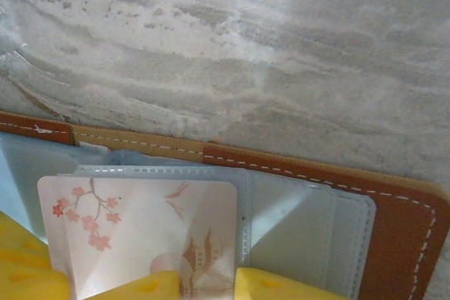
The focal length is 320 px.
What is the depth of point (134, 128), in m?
0.096
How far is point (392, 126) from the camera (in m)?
0.069
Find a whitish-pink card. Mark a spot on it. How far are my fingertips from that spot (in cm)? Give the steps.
Where the fingertips would meet: at (209, 283), depth ≈ 9.3 cm
Whitish-pink card: at (116, 231), depth ≈ 9.0 cm
Forward = object depth - fingertip depth = 9.0 - 9.3 = -0.3 cm
Right of the fingertips ≈ -2.6 cm
Down from the fingertips ≈ -1.6 cm
Straight-line distance = sqrt(forward^2 + right^2 + down^2) = sqrt((-0.3)^2 + (-2.6)^2 + (-1.6)^2) = 3.1 cm
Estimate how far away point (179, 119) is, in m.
0.089
